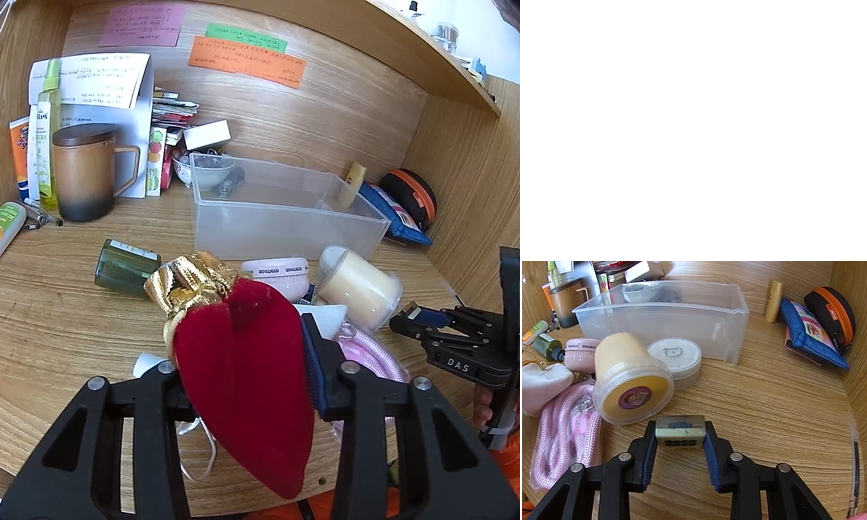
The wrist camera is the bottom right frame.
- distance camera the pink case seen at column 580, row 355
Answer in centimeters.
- 15.5 cm.
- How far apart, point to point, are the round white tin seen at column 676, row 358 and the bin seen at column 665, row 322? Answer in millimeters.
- 53 mm.
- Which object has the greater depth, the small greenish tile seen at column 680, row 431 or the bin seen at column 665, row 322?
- The bin.
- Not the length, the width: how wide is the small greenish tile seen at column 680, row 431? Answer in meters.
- 0.023 m.
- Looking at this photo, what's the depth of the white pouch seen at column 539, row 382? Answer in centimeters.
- 11.6 cm.
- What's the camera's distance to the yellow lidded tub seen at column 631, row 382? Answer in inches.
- 4.2 in.
